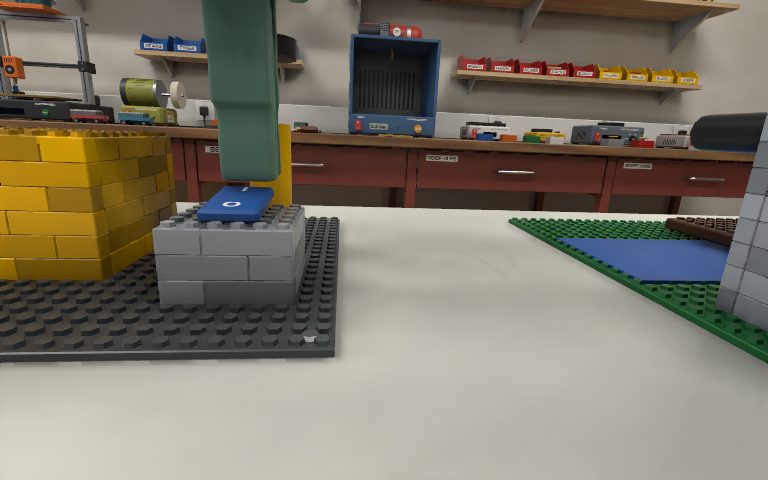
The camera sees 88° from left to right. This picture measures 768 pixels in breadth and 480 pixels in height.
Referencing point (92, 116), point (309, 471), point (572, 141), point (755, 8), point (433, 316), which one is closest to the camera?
point (309, 471)

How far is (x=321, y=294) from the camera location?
16.2 cm

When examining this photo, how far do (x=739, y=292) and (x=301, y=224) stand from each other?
0.18 metres

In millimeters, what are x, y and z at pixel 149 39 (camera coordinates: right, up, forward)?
(-1039, 888, 1771)

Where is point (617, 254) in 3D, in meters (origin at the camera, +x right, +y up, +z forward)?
(0.136, -0.008, 0.233)

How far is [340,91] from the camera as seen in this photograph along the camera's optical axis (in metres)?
1.94

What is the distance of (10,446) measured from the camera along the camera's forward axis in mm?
84

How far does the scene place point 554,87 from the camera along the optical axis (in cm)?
204.0

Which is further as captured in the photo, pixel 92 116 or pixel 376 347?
pixel 92 116

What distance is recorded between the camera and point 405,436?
0.302 feet

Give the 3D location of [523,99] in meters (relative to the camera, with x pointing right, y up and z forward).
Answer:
(0.712, 0.717, 2.040)

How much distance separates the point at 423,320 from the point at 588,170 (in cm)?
164.9

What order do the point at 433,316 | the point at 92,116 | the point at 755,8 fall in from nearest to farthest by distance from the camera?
the point at 433,316 → the point at 92,116 → the point at 755,8

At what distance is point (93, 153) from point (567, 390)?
188mm

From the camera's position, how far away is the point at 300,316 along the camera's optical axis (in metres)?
0.14

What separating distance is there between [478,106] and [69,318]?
2.10 meters

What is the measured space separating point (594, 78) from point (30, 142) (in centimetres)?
222.9

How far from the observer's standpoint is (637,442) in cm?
9.3

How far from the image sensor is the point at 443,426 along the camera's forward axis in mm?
96

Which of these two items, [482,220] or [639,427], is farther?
[482,220]

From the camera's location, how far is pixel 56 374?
10.9cm

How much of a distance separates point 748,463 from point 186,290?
0.17 meters
